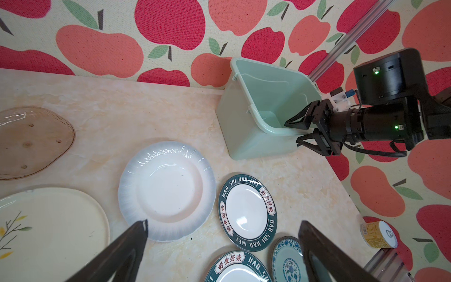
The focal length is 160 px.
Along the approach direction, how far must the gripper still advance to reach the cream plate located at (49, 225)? Around 0.120 metres.
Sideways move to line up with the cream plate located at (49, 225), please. Left 0.303 metres.
